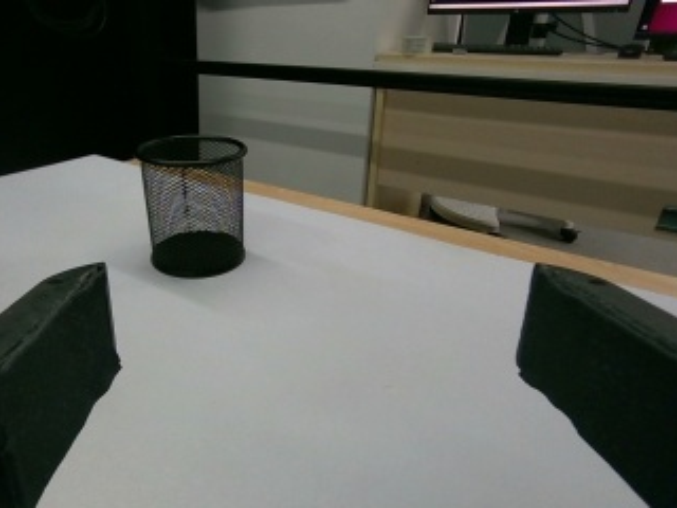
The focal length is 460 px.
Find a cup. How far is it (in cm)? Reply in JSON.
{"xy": [191, 164], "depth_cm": 33.2}
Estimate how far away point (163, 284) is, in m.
0.37
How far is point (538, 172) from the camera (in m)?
1.31
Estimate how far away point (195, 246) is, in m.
0.37
